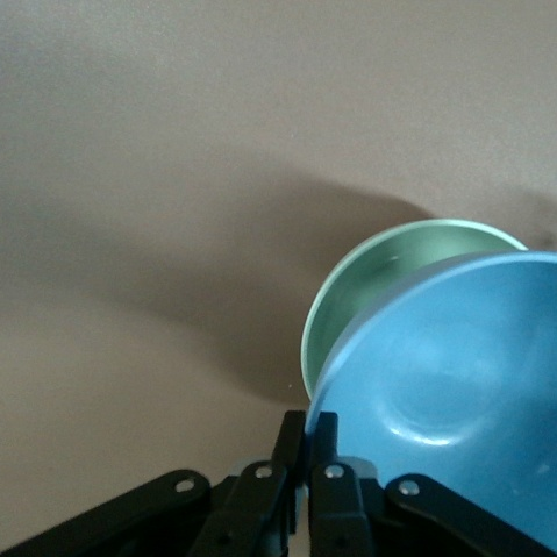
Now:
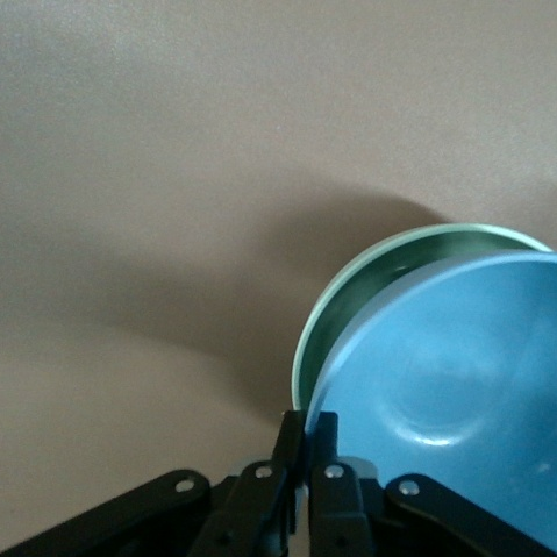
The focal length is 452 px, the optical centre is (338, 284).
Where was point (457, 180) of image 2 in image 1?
[445, 183]
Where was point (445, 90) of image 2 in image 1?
[435, 105]
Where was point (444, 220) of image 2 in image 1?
[433, 217]
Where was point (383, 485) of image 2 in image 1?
moved
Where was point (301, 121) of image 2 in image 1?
[311, 131]
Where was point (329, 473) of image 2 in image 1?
on the gripper
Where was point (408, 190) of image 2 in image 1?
[402, 191]
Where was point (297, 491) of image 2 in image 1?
on the gripper
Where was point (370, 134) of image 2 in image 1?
[370, 142]
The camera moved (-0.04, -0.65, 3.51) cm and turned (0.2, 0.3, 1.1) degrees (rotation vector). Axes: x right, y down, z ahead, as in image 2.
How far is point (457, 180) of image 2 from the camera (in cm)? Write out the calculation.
Match in image 1: (445, 183)
Lens distortion: small
Without the rotation = (445, 183) rotated by (-0.2, -0.3, -1.1) degrees = (440, 183)
Shift in x = 440 − 457 = -17 px
Pixels from centre = 440 − 338 = 102 px
Depth = (focal length × move right − pixels from centre × move ahead) / shift = (452 × (-0.04) − 102 × 3.51) / (-17) = (-18.08 − 358.02) / (-17) = -376.1 / (-17) = 22.1 cm
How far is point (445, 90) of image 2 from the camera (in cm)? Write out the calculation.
Match in image 1: (435, 105)
Lens distortion: small
Without the rotation = (435, 105) rotated by (-0.2, -0.3, -1.1) degrees = (429, 105)
Shift in x = 429 − 445 = -16 px
Pixels from centre = 429 − 338 = 91 px
Depth = (focal length × move right − pixels from centre × move ahead) / shift = (452 × (-0.04) − 91 × 3.51) / (-16) = (-18.08 − 319.41) / (-16) = -337.49 / (-16) = 21.1 cm
